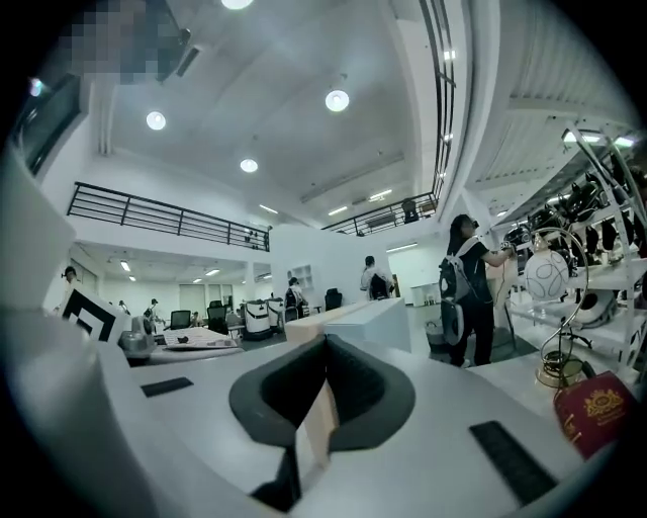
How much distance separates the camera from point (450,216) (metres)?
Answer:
Along the camera's viewing axis, point (450,216) is 3.19 m out.
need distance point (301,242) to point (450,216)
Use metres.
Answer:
The Euclidean distance from point (301,242) to point (450,216) measures 4.26 m.
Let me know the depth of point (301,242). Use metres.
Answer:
The distance from the camera to point (301,242) comes out to 4.70 m.
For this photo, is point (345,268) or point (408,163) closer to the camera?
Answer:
For point (345,268) versus point (408,163), closer to the camera is point (345,268).
